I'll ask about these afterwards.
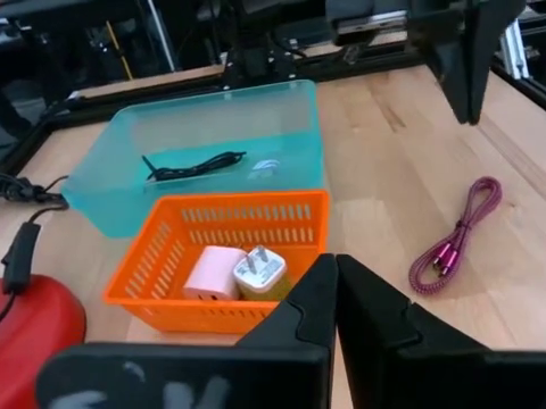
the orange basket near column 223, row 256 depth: 0.301 m
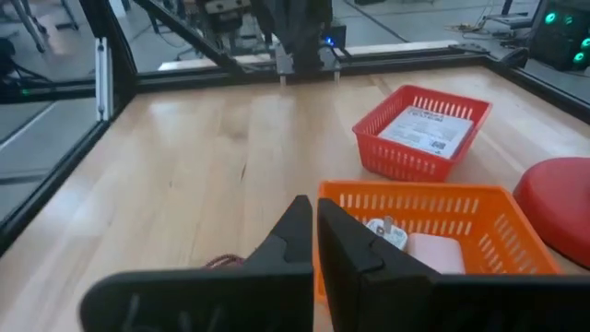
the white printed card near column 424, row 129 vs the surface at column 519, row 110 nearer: the white printed card near column 424, row 129
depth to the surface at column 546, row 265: 0.194 m
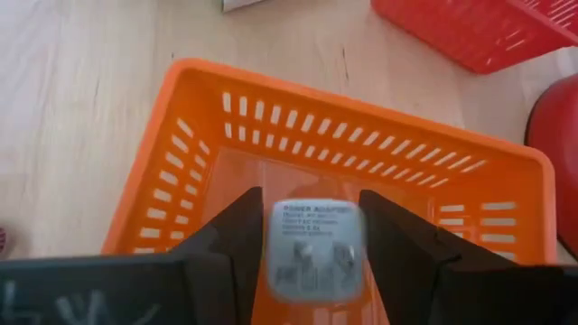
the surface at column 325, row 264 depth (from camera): 0.092 m
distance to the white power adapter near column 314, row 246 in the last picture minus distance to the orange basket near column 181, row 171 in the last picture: -0.028 m
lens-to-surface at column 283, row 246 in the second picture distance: 0.068 m
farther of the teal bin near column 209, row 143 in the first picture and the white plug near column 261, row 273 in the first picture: the teal bin
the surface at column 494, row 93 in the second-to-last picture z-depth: 0.521 m
